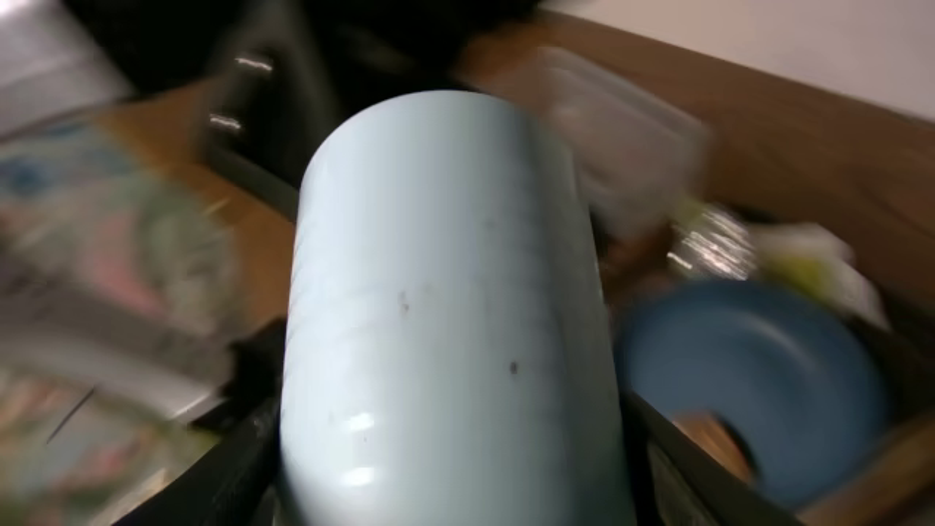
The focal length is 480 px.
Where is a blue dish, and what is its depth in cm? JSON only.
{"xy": [732, 349], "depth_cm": 43.8}
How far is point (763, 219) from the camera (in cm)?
50.5
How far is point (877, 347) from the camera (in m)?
0.393
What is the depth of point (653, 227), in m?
0.554
